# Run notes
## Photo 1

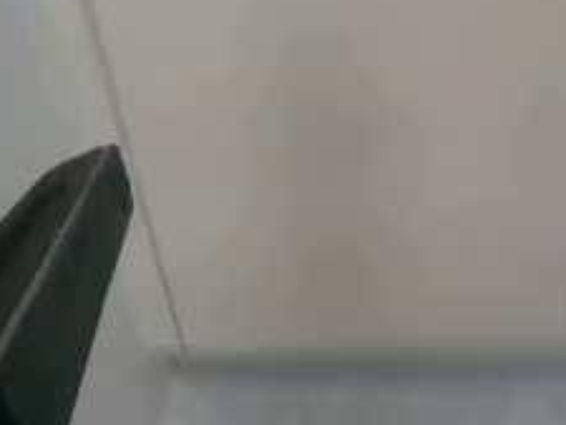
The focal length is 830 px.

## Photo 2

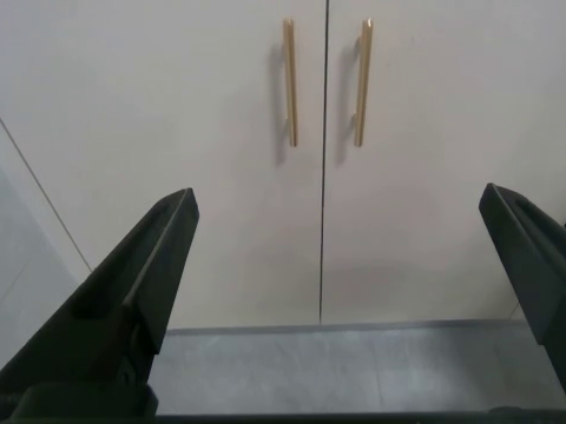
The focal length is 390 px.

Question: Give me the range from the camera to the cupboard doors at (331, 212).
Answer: 58.3 centimetres

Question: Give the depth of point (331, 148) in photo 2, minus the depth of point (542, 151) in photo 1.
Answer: -13.8 centimetres

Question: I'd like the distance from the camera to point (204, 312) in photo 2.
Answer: 79.3 centimetres

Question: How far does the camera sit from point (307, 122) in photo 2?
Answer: 46.7 centimetres

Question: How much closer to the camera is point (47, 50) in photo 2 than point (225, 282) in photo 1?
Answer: 36.9 centimetres

